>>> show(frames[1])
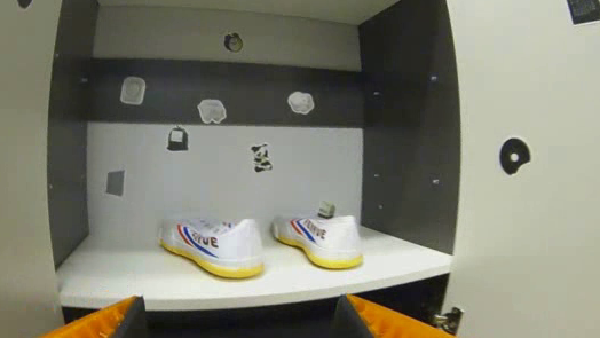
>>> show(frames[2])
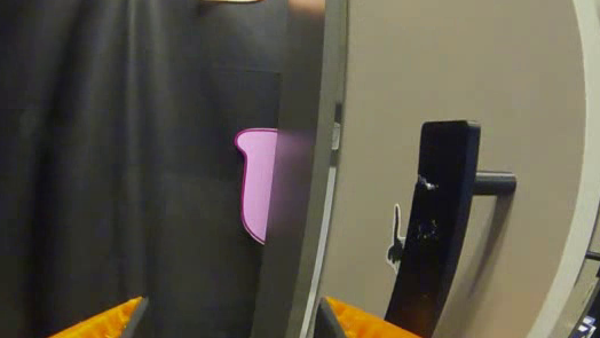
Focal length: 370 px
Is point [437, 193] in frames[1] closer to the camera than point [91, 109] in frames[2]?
yep

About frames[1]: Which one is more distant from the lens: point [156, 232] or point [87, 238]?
point [156, 232]

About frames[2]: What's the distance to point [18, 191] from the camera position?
428 millimeters

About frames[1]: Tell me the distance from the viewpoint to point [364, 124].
656 millimeters

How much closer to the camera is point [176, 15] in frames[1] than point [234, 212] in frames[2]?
251 millimeters

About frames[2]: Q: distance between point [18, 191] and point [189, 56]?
449 millimeters

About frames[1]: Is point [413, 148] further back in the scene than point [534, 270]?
yep

